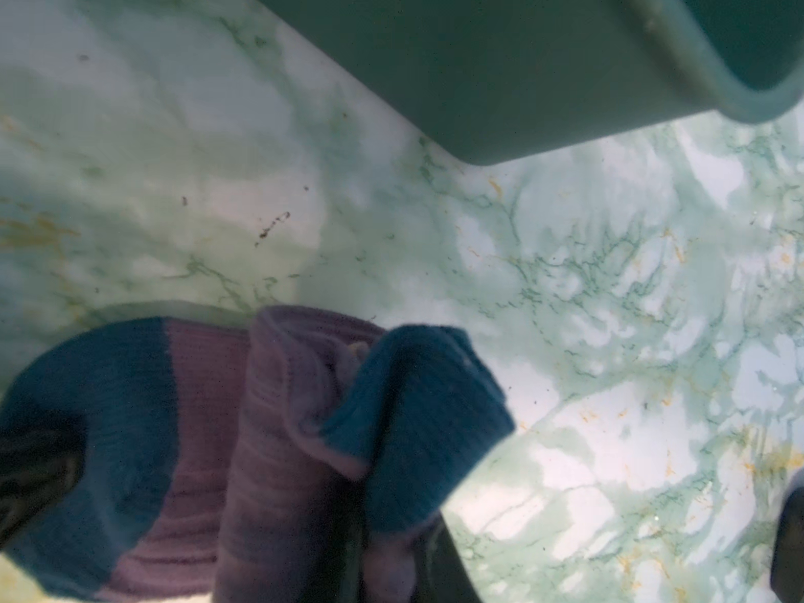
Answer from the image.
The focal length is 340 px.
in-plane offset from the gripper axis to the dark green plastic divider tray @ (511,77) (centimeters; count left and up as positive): (-3.1, 9.5)
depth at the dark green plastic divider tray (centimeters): 8.0
